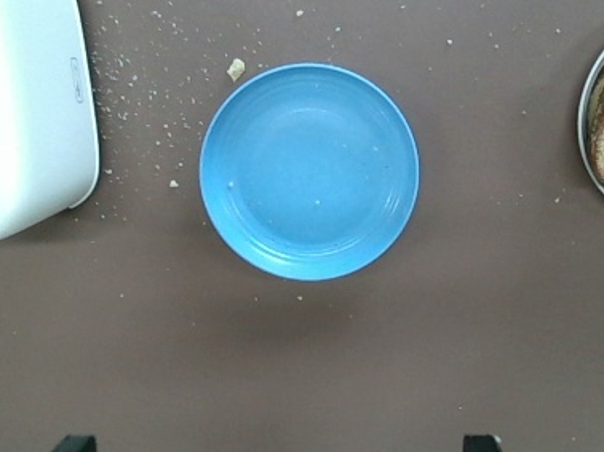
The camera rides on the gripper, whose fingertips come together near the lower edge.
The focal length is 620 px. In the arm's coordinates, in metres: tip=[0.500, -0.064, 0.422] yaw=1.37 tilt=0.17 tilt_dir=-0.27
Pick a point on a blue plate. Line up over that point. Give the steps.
Blue plate: at (310, 160)
Going straight down, the gripper lands at: (315, 165)
Error right in the picture ≈ -0.004 m
Error up in the picture ≈ 0.005 m
Picture right, in the arm's axes = (cos(yaw), sin(yaw)) = (cos(1.37), sin(1.37)) = (0.199, 0.980)
Picture up, in the arm's axes = (-sin(yaw), cos(yaw)) = (-0.980, 0.199)
Move = error right × picture right + error up × picture up = -0.004 × (0.199, 0.980) + 0.005 × (-0.980, 0.199) = (-0.006, -0.003) m
Goal = tip + move = (0.500, -0.064) + (-0.006, -0.003) = (0.494, -0.067) m
Distance to move = √((-0.006)² + (-0.003)²) = 0.007 m
Lined up already (within 0.02 m)? 0.007 < 0.02, so yes
